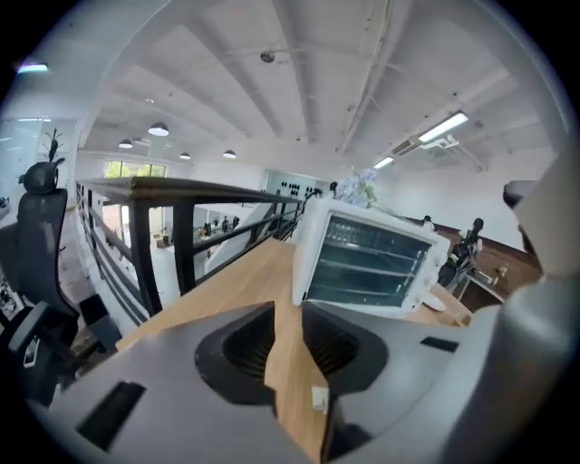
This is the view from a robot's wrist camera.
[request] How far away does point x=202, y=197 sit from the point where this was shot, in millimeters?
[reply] 423mm
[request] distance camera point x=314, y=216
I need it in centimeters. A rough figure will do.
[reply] 28cm
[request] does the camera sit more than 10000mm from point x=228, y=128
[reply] Nope
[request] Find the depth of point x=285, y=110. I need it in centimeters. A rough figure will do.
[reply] 345cm
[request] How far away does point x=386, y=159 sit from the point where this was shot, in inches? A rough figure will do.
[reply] 132in
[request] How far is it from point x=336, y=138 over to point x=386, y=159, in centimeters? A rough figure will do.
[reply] 205cm
